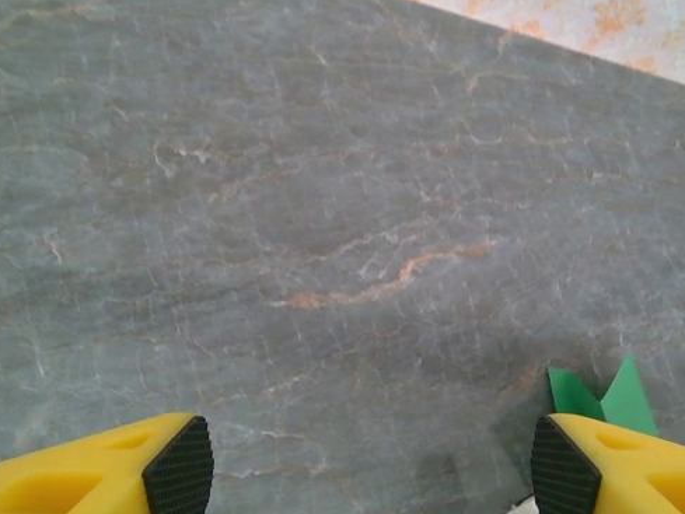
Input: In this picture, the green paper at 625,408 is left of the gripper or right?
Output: Right.
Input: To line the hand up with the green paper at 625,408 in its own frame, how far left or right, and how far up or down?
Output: 18.0 cm to the right; 20.7 cm down.
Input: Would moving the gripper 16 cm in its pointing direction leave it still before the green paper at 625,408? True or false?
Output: True.
